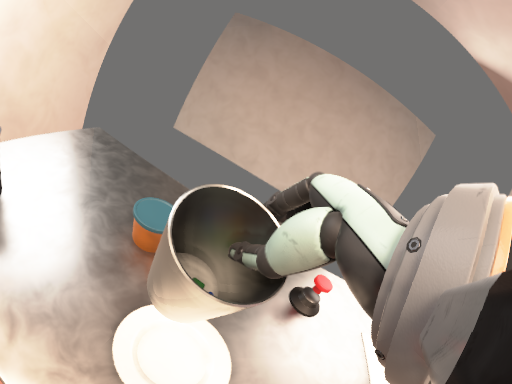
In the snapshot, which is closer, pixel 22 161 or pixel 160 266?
pixel 160 266

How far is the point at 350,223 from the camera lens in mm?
67

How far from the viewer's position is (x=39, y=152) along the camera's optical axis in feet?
1.225

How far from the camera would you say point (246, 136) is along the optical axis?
159.69 inches

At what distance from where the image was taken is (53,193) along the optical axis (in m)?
0.326

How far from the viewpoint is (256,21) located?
3.302 meters

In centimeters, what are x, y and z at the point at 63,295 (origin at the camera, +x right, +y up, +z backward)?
(-29.5, -15.8, -19.9)

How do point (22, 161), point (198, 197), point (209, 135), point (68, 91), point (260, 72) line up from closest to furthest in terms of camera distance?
point (198, 197)
point (22, 161)
point (68, 91)
point (260, 72)
point (209, 135)

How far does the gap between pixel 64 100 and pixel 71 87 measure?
154mm

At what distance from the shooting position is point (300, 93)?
3623 millimetres

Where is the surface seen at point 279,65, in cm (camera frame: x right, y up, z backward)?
(44.9, 241.8, -352.7)

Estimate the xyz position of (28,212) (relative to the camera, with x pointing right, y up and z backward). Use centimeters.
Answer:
(-45.8, -4.1, -24.5)

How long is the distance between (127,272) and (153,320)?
0.108 metres

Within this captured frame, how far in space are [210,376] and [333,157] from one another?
4.063 meters

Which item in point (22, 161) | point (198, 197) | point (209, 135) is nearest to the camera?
point (198, 197)

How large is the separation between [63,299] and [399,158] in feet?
15.514

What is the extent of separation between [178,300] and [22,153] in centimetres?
67.3

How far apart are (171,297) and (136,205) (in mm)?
334

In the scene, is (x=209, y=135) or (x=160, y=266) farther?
(x=209, y=135)

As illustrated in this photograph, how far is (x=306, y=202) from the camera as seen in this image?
5.18 inches

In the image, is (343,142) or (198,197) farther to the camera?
(343,142)

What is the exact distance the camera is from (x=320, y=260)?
77 millimetres

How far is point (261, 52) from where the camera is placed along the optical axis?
3.503m
